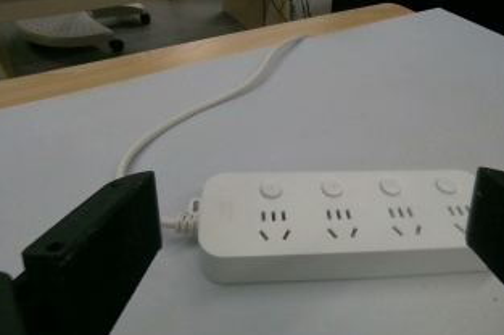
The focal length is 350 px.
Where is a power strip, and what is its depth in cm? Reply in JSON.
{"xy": [297, 226], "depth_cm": 21.5}
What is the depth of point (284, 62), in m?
0.427
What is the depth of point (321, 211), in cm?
22.4
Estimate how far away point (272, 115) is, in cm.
34.8
